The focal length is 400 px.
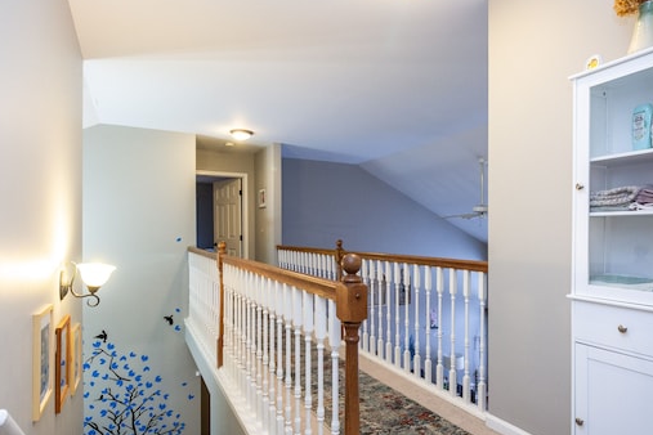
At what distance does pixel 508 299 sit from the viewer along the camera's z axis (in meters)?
2.10

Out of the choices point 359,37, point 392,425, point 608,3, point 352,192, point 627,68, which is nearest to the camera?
point 627,68

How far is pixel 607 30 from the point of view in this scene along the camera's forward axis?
66.2 inches

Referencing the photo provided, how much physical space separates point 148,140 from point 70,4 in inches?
108

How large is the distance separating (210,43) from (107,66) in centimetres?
97

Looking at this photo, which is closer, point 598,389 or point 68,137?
point 598,389

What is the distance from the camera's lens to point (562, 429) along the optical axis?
1.78 meters

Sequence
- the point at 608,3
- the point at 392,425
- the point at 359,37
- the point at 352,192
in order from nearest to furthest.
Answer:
1. the point at 608,3
2. the point at 392,425
3. the point at 359,37
4. the point at 352,192

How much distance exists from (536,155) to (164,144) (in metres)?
4.47

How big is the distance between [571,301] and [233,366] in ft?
7.23

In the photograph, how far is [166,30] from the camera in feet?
8.96

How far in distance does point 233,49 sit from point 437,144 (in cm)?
338

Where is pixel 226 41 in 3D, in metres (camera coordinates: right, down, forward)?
(-0.69, -1.21, 2.87)

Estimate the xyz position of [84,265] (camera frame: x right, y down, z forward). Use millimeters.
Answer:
(-1483, 303, 2526)

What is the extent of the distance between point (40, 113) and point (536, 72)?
229cm

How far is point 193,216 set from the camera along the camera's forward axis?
534 cm

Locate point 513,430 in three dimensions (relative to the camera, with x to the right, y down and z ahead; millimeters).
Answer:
(1003, 1145, 2020)

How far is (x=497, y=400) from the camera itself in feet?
7.02

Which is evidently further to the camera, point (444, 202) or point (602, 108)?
point (444, 202)

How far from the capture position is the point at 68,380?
225 centimetres

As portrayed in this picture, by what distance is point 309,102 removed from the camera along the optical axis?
13.3 feet

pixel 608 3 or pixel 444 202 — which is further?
pixel 444 202

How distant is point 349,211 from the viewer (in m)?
6.87
